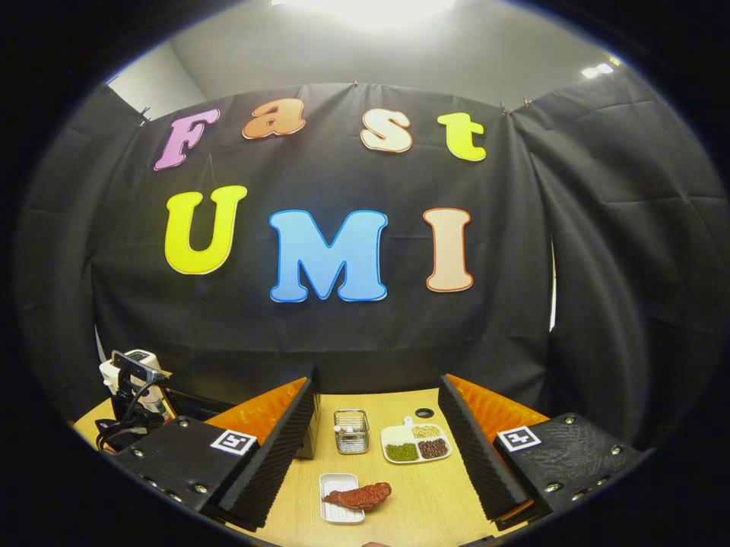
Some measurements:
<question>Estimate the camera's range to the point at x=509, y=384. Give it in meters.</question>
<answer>About 0.702 m.</answer>
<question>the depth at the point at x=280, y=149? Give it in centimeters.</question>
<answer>About 68.6 cm.</answer>
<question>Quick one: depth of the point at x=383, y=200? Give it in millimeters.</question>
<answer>About 733 mm.</answer>
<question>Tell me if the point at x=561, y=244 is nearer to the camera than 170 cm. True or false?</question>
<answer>True.</answer>
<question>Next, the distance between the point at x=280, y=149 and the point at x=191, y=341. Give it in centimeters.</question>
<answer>About 78.7 cm.</answer>
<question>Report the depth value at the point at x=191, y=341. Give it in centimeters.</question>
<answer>About 63.8 cm.</answer>
